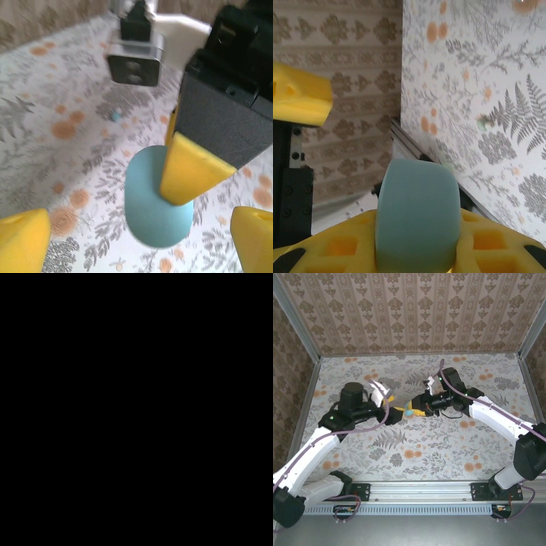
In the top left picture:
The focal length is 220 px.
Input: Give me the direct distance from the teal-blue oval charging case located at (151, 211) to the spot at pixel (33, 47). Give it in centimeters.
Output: 58.7 cm
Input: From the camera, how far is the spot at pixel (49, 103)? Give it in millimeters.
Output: 460 mm
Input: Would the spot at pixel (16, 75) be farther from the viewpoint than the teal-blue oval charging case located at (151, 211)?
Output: Yes
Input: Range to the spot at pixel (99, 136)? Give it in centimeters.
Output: 43.2 cm
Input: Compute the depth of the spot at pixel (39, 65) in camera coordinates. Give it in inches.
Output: 20.8 in
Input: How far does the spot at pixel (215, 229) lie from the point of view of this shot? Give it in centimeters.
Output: 36.0 cm
